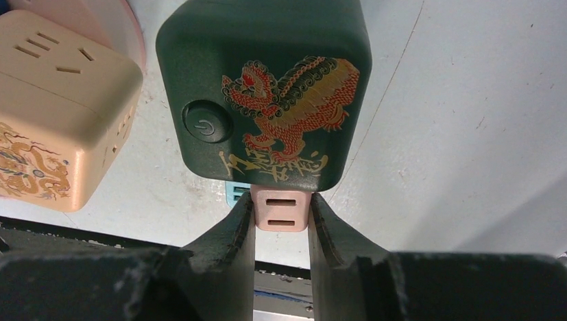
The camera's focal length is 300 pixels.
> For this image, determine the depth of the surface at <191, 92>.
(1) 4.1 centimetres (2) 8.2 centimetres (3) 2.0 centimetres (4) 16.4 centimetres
2
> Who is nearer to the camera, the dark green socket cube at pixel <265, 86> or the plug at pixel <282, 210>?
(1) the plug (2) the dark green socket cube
2
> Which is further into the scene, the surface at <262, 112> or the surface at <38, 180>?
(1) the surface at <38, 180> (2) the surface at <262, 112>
1
